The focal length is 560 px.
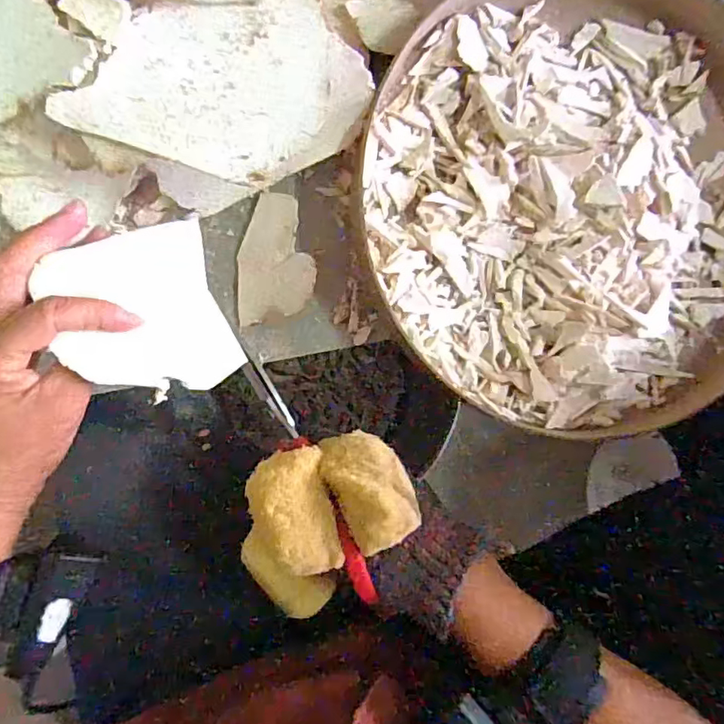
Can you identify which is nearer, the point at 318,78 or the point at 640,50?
the point at 318,78

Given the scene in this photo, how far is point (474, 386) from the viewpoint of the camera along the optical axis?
380mm

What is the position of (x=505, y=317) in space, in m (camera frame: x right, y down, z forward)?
(0.096, -0.031, 0.382)

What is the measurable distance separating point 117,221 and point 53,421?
0.480 feet

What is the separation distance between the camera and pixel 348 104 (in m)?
0.341

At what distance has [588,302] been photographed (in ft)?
1.229

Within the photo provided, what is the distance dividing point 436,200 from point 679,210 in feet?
0.538

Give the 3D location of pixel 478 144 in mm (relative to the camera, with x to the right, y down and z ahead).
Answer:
(75, -143, 367)

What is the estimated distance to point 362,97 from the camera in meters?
0.338

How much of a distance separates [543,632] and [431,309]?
0.194 metres

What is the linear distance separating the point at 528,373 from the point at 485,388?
30 mm

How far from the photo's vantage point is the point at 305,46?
11.35 inches

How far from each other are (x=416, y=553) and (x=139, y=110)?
27.2 centimetres

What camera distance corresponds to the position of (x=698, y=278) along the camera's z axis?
1.324ft

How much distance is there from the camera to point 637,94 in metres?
0.394

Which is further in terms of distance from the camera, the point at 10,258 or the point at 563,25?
the point at 563,25

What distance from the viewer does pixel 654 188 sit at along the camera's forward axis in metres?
0.377

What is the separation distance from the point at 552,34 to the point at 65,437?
39.6cm

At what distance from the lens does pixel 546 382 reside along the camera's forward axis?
0.377 meters

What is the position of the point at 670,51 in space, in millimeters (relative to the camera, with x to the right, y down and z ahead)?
(214, -217, 395)
